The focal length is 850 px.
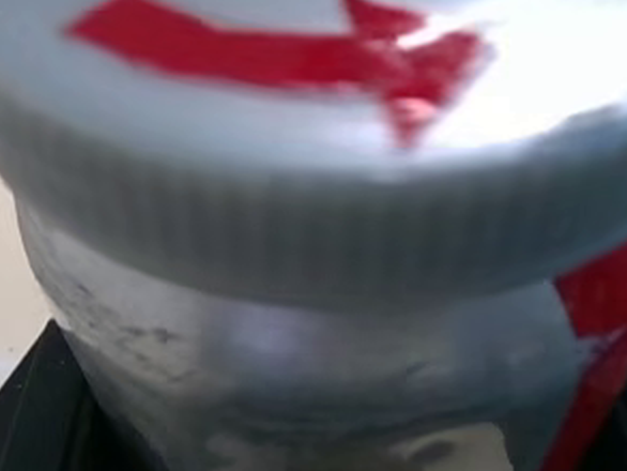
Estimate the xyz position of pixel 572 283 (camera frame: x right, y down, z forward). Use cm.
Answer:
(1.9, 0.4, 6.2)

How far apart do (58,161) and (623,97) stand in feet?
0.118

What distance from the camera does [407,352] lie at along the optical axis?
63mm

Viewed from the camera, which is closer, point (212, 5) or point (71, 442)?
point (212, 5)

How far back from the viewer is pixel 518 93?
0.052m

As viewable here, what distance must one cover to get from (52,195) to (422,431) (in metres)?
0.035

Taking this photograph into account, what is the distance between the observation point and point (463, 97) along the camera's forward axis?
0.171 feet

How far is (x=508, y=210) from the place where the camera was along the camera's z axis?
52mm

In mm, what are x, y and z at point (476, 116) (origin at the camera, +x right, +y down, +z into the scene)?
(10, -7, 51)

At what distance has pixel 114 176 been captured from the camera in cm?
5.4

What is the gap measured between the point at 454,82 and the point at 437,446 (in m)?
0.033

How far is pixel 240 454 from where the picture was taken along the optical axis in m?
0.074

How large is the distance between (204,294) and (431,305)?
0.016 meters

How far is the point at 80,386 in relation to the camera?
3.60 inches

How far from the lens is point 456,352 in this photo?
0.209ft

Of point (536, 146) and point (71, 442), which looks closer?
point (536, 146)

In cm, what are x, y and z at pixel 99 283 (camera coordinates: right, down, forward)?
(-1.7, 0.4, 6.6)

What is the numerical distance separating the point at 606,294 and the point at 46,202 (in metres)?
0.042

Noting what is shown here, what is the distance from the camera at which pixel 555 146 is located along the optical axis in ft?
0.167
